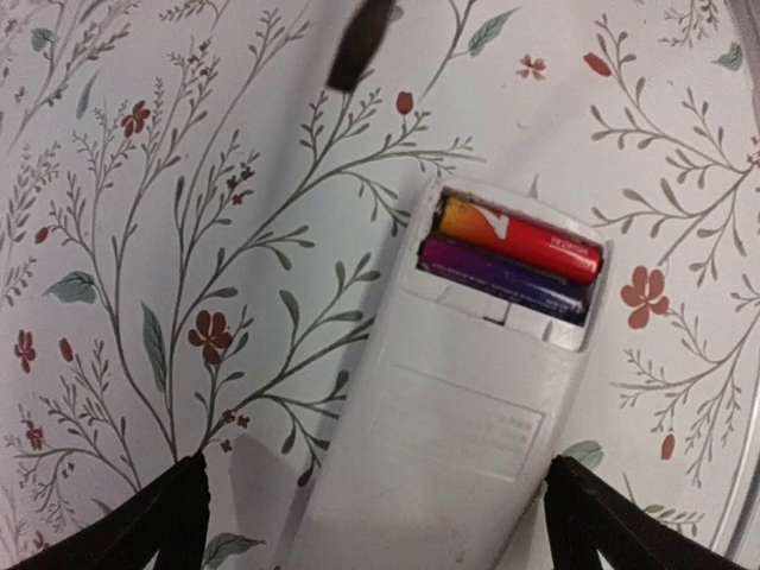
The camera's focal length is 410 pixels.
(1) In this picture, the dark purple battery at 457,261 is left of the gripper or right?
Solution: Right.
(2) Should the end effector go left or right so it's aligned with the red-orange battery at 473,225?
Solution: Right.
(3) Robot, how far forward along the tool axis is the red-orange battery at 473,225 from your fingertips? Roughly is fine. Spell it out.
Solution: Three centimetres.
